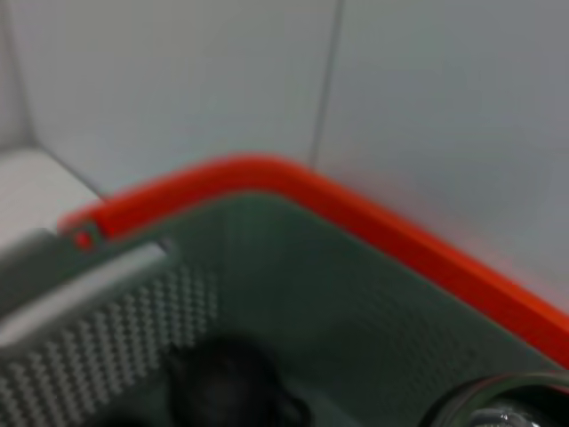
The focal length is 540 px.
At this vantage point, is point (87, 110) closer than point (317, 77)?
No

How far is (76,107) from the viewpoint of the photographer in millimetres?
535

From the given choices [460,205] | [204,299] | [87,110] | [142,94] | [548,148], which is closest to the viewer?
[548,148]

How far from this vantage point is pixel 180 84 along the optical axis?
0.410 m

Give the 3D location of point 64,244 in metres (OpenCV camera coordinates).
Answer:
(-0.116, 0.015, 0.278)

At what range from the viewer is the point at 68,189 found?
1.946ft

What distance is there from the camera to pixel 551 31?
22.6 centimetres

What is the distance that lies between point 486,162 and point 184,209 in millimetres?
175

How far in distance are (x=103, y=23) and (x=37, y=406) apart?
0.955ft

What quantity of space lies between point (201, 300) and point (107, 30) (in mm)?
232

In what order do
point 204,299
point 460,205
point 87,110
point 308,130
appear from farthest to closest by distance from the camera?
point 87,110 → point 204,299 → point 308,130 → point 460,205

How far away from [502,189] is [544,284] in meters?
0.057

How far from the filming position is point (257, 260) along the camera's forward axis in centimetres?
38.5

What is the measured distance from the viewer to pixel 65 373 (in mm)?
329

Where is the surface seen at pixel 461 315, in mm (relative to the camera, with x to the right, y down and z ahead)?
(96, 56, 302)

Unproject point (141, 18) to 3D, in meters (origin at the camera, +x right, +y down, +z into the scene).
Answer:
(-0.110, -0.146, 0.401)

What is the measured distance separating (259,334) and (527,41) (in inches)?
11.72

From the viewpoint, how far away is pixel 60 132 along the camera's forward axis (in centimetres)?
58.6

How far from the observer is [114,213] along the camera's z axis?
0.982 feet

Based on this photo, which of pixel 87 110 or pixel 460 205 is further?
pixel 87 110

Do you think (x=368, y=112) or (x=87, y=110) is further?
(x=87, y=110)

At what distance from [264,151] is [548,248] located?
192mm

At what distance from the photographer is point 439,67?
0.266m
